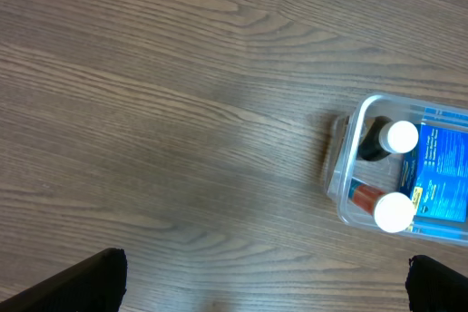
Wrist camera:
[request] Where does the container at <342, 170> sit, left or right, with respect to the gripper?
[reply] right
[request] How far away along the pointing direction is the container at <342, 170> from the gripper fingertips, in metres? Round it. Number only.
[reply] 0.18
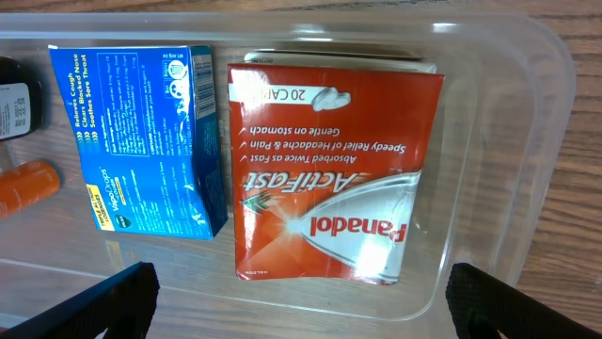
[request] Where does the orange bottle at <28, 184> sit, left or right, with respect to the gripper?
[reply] left
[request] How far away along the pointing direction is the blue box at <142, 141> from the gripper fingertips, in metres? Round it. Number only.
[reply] 0.09
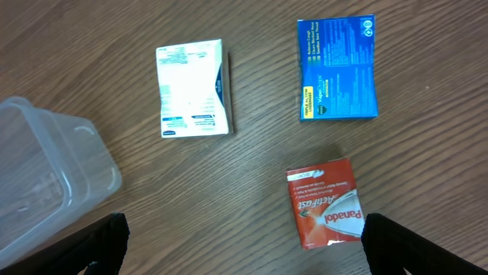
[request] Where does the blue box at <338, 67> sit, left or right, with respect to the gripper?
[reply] right
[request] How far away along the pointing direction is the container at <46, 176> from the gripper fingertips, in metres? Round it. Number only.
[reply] 0.23
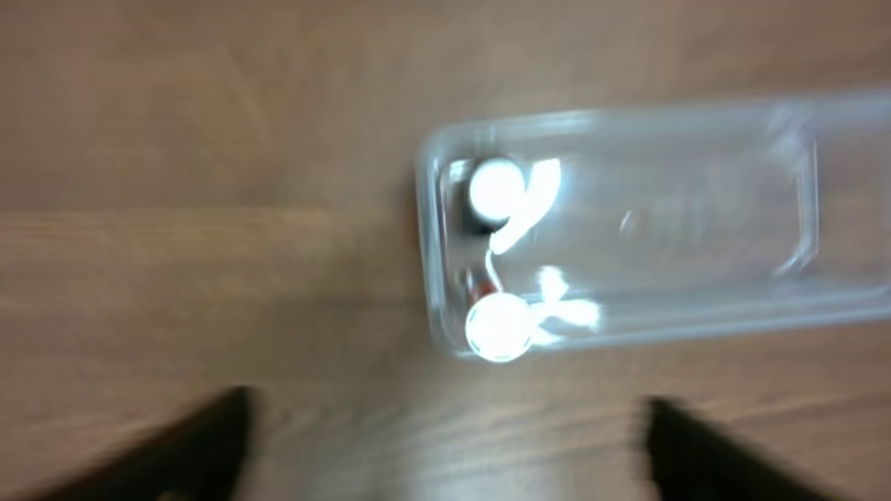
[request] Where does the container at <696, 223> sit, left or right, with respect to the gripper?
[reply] right
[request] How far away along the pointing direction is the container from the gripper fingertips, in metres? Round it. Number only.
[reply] 0.26
